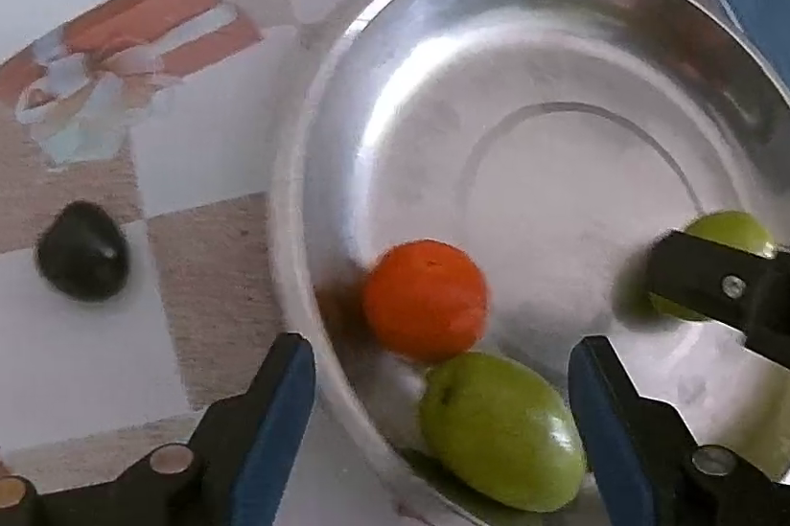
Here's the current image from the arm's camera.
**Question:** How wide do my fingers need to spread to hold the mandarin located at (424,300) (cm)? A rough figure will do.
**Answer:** about 4 centimeters

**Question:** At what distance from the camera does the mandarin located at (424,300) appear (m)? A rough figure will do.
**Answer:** about 0.16 meters

